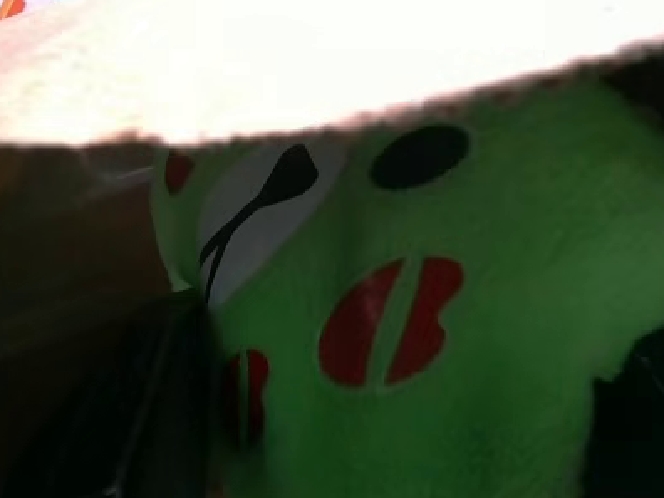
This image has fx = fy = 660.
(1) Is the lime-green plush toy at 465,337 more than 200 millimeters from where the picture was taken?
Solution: no
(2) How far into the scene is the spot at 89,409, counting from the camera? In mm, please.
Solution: ~68 millimeters
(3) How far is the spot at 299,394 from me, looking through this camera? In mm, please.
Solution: ~81 millimeters
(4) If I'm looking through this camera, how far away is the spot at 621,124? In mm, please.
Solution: ~77 millimeters
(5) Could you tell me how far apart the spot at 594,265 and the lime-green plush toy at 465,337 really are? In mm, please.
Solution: ~16 millimeters
